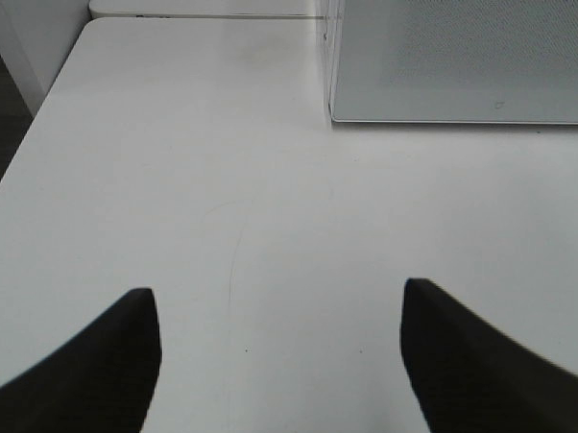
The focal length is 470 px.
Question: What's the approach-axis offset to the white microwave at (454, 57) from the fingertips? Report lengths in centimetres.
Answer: 37.2

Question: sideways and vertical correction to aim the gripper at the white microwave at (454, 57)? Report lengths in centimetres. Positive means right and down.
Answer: (+17.1, -4.7)

